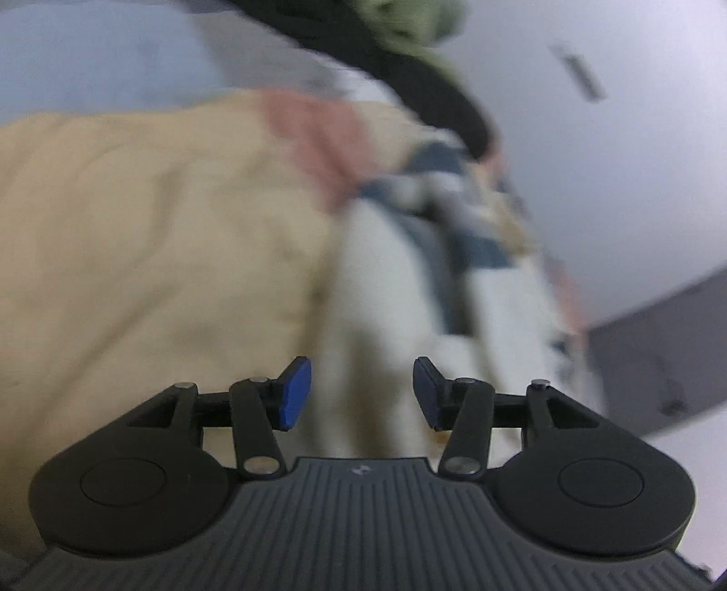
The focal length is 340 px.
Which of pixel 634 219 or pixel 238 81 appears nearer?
pixel 238 81

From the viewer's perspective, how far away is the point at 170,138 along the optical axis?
17.7 cm

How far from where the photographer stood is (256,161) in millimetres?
223

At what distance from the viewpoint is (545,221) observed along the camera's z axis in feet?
6.011

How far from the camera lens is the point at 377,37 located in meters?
0.404

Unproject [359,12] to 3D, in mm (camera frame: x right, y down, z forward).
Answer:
(-8, -389, 362)

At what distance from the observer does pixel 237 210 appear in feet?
0.590

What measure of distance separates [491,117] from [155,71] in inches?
74.03

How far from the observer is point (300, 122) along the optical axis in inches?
10.68

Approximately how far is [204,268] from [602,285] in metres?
2.368

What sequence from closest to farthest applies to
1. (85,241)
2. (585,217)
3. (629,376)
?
1. (85,241)
2. (629,376)
3. (585,217)

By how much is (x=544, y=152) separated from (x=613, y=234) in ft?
2.218

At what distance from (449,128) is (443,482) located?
0.658m

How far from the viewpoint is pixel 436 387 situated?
0.109 meters

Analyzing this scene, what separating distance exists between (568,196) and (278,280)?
2.027m

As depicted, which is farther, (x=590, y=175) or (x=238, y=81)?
(x=590, y=175)

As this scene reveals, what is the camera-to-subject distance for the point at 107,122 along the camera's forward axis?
14.1cm

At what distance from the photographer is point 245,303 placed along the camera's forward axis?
0.556 ft

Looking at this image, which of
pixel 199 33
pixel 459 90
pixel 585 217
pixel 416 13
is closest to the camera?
pixel 199 33

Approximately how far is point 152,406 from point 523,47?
2.051 metres

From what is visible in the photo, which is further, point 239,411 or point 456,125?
point 456,125

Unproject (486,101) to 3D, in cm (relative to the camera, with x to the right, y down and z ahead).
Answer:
(68.3, -104.4, 160.7)

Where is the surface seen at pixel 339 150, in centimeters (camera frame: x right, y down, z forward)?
(-2.4, -13.2, 30.7)
